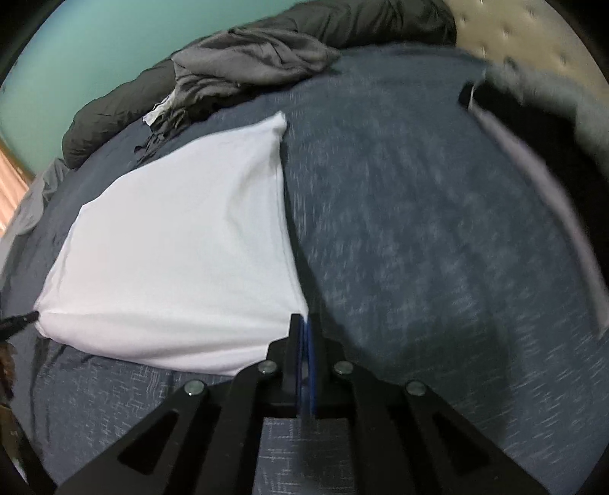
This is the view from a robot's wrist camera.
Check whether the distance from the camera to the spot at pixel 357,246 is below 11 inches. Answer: yes
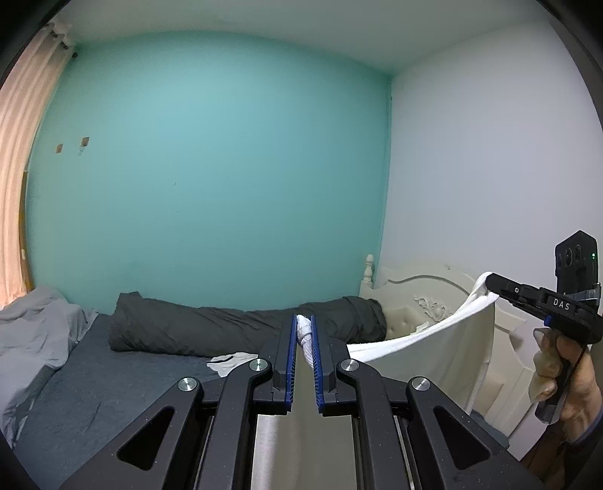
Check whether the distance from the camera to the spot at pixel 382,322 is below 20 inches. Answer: no
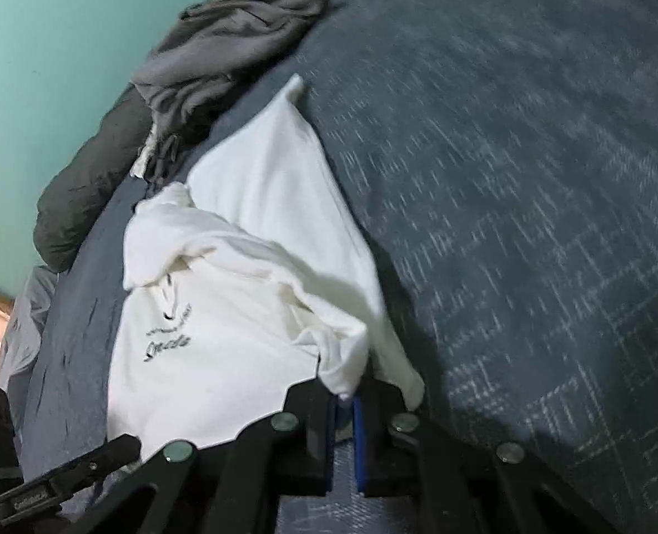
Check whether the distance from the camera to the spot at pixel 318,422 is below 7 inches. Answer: yes
